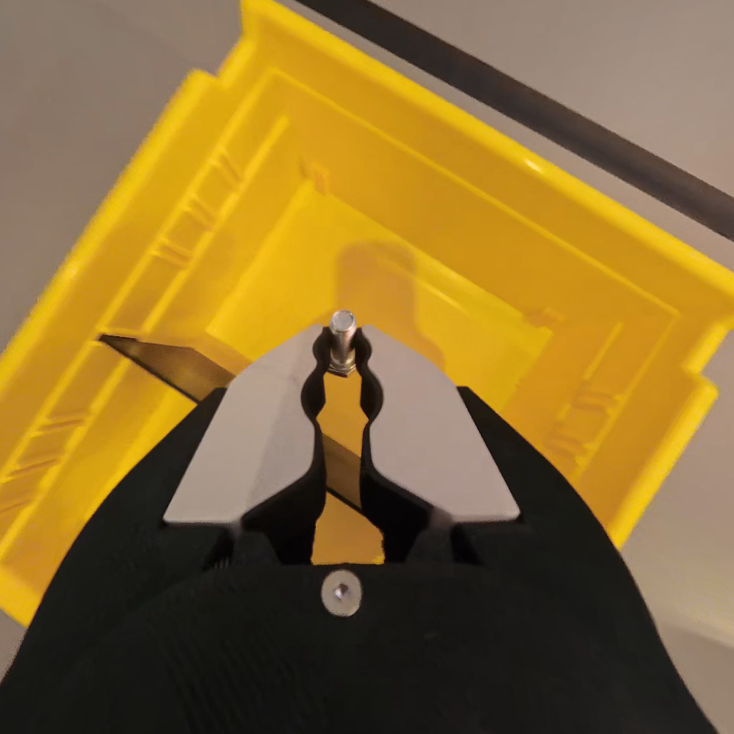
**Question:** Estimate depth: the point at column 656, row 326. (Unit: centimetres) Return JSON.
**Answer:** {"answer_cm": 15.3}

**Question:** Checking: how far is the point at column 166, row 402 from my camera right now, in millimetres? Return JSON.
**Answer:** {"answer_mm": 220}

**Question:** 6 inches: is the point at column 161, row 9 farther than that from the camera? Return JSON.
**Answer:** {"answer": true}

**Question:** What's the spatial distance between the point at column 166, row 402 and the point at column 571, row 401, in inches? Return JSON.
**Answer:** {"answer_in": 9.1}

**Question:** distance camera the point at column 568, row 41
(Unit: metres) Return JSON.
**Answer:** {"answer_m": 0.221}

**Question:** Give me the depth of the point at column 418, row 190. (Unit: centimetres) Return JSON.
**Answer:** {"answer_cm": 16.5}

